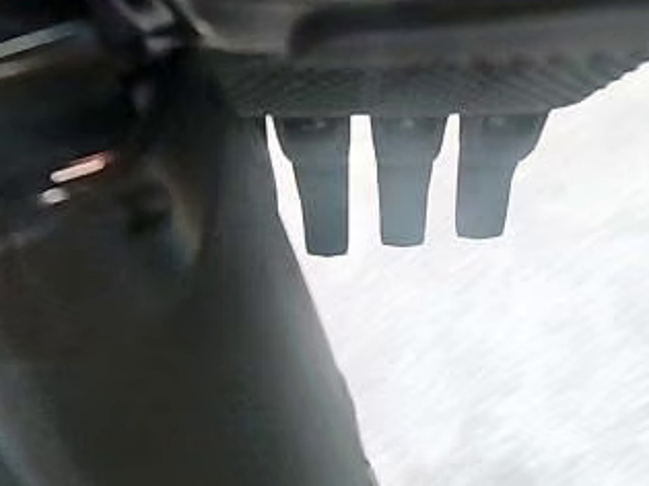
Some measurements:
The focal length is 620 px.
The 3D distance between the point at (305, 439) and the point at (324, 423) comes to 0.4 centimeters.
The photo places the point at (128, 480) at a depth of 7.0 centimeters.
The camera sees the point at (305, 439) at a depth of 7.9 centimeters.
